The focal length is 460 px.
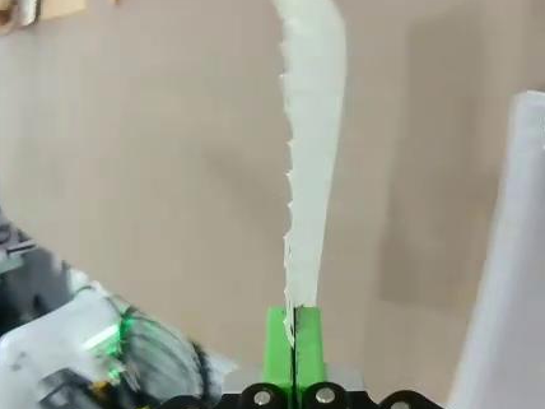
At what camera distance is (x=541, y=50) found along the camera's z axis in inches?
9.83

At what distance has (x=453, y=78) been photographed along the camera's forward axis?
0.954 feet

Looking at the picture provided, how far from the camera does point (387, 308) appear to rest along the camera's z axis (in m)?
0.364

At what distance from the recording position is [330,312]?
0.400 m

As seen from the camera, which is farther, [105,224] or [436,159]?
[105,224]

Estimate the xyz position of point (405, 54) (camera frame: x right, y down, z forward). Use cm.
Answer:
(9.3, -10.7, 30.6)

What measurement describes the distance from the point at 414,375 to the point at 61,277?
2.678 m

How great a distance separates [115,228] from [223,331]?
200mm

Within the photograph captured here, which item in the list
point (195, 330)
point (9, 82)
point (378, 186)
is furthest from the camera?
point (9, 82)

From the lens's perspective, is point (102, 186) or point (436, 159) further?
point (102, 186)

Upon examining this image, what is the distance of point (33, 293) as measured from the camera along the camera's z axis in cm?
296.9

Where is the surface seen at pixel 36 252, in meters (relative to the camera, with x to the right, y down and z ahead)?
(-1.563, 0.313, 2.775)

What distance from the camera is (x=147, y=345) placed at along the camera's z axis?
33.77 inches

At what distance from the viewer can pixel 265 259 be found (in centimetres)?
43.1

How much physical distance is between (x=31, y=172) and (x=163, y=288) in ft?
1.154

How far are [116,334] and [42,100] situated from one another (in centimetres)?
48.2

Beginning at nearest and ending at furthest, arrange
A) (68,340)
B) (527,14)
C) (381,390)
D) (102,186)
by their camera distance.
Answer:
(527,14), (381,390), (102,186), (68,340)

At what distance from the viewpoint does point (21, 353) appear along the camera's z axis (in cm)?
73.4

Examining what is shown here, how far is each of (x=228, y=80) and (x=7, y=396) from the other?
68.0 centimetres

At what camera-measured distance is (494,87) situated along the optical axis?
0.903 ft

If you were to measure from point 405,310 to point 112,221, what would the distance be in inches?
15.22

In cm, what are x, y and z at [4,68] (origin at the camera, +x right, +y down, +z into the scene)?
(-48.1, -24.2, 70.6)

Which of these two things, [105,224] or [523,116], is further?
[105,224]
